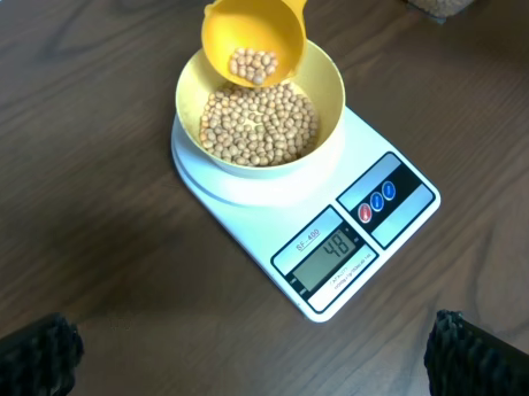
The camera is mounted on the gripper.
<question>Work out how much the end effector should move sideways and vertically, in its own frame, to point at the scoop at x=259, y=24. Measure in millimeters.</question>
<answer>right: 3 mm, up: 72 mm</answer>
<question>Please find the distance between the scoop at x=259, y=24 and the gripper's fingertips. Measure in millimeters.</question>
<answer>around 205 mm</answer>
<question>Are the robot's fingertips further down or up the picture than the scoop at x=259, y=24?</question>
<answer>down</answer>
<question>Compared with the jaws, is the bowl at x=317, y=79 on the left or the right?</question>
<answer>right</answer>
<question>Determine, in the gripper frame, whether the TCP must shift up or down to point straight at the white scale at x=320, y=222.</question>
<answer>down</answer>
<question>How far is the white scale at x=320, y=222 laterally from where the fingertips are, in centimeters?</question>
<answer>right: 5.1 cm</answer>
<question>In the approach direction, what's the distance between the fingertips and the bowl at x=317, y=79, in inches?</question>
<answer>around 9.2 in</answer>
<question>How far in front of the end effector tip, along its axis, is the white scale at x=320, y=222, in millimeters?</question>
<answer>around 187 mm</answer>
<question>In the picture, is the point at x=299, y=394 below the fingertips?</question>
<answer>yes</answer>
